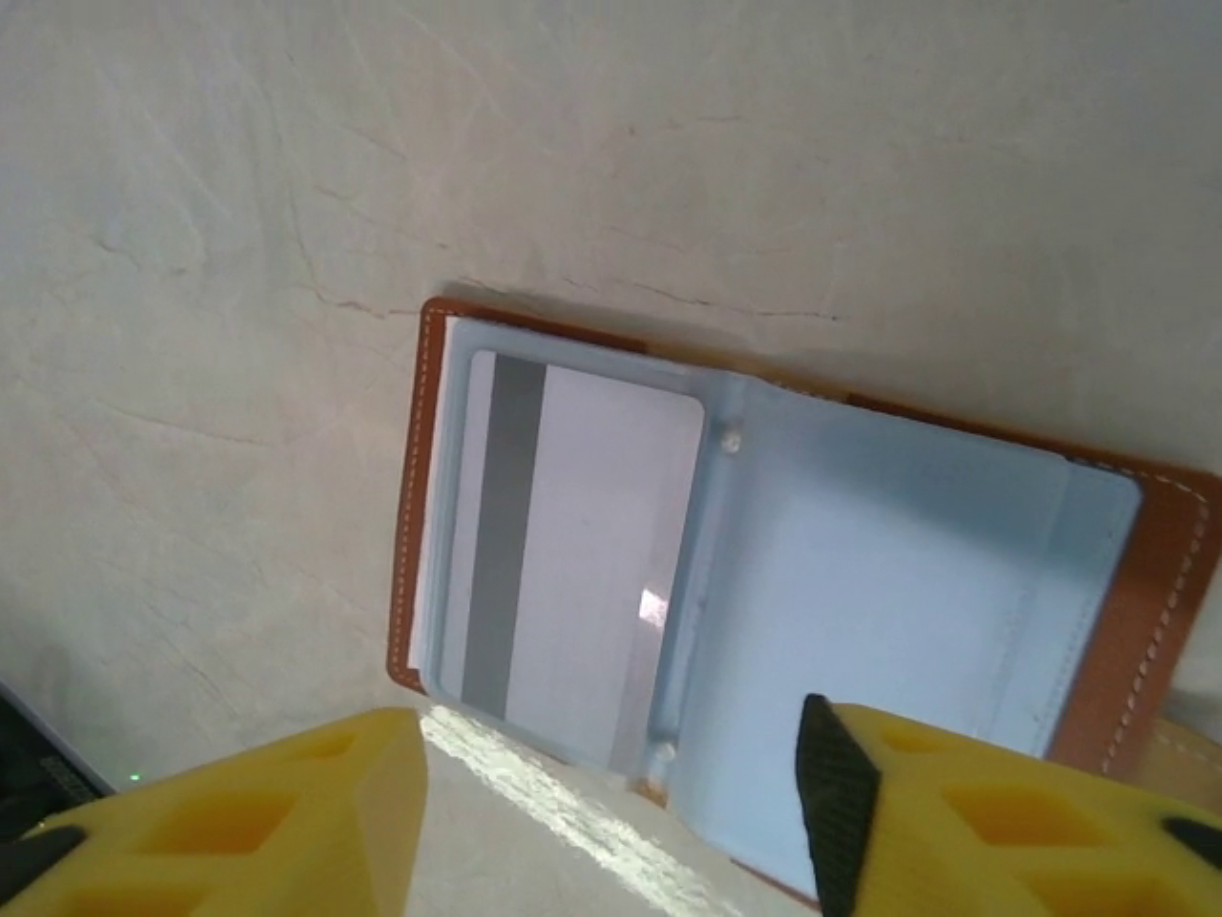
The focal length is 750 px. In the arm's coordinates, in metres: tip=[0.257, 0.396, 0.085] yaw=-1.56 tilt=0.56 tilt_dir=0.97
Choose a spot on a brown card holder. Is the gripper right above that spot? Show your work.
Brown card holder: at (1159, 581)
Where the gripper would land: (753, 600)
Error right in the image: about 0.064 m
Error up in the image: about 0.012 m
Image right, in the arm's axes = (cos(yaw), sin(yaw)) = (cos(-1.56), sin(-1.56)) = (0.011, -1.000)
Image up, in the arm's axes = (-sin(yaw), cos(yaw)) = (1.000, 0.011)
Move = error right * image right + error up * image up = 0.064 * (0.011, -1.000) + 0.012 * (1.000, 0.011) = (0.013, -0.064) m
Target = tip + move = (0.257, 0.396) + (0.013, -0.064) = (0.270, 0.332) m
Length of the move = sqrt(0.013^2 + (-0.064)^2) = 0.065 m
Lined up (within 0.02 m)? 0.065 >= 0.02, so no
